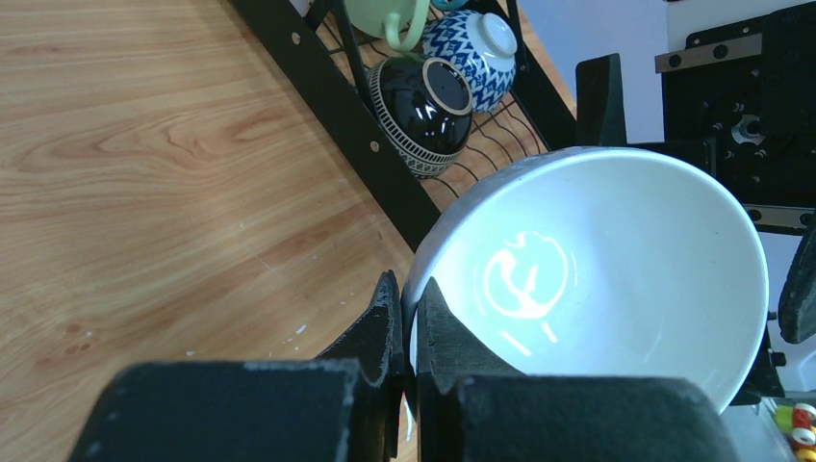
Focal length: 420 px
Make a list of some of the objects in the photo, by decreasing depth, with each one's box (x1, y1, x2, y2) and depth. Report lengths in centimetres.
blue and white bowl: [422, 10, 518, 113]; 41.6 cm
black bowl: [369, 53, 473, 178]; 32.3 cm
black metal dish rack: [232, 0, 576, 250]; 29.3 cm

